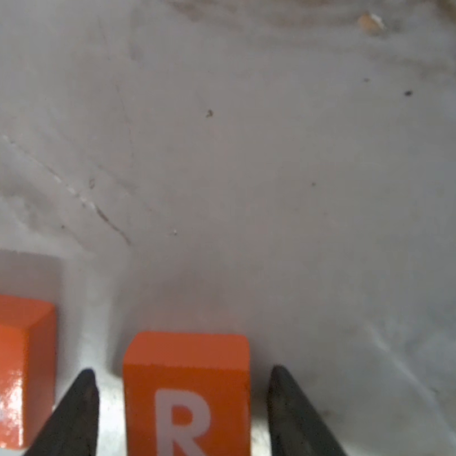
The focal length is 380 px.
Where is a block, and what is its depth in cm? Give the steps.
Pixel: (186, 371)
Endpoints: (125, 416), (249, 415)
Size in pixels = √((249 - 125)² + (416 - 415)²) = 124 px
True size ≈ 2.9 cm
Depth = focal length · true size / size in pixels = 380 · 2.9 / 124 = 8.9 cm
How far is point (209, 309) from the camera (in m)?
0.099
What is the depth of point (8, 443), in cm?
9.5
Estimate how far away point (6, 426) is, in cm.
9.4
